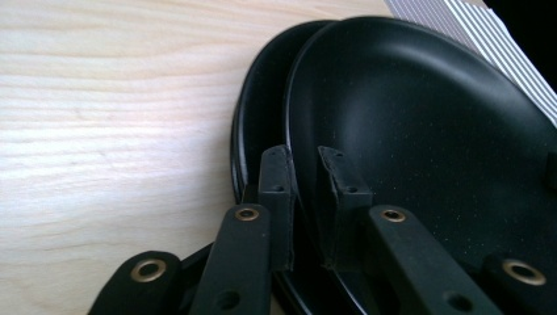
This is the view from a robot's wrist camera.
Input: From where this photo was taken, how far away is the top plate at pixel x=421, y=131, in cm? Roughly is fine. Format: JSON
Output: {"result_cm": 19}
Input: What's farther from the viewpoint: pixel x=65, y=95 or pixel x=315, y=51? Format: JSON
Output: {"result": "pixel x=315, y=51"}
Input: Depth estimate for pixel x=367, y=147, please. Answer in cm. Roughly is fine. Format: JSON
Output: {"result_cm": 17}
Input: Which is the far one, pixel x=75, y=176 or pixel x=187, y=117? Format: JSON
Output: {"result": "pixel x=187, y=117"}
